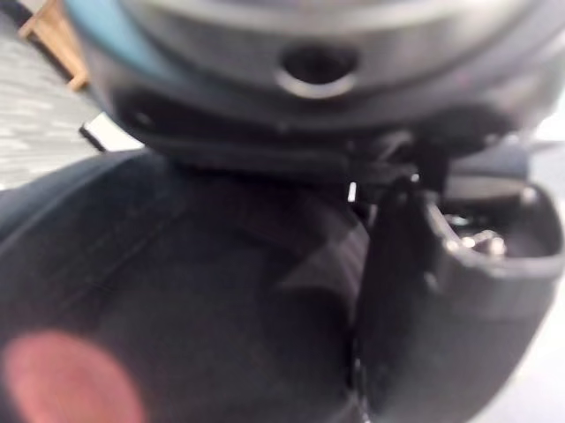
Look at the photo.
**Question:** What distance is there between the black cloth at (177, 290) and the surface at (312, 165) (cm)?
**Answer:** The distance is about 5.3 cm.

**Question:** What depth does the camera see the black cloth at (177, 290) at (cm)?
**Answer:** Estimated at 7.7 cm.

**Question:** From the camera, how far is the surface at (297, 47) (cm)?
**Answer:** It's roughly 4.3 cm from the lens.

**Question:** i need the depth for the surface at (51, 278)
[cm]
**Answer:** Roughly 7.5 cm from the viewpoint.

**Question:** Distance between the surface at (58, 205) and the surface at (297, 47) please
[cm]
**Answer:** Somewhere around 9.1 cm.

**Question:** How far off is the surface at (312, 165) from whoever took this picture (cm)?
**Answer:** Roughly 7.3 cm from the viewpoint.

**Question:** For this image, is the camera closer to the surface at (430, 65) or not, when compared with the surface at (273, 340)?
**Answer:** yes

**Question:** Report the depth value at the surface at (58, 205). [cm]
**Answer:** About 8.6 cm.

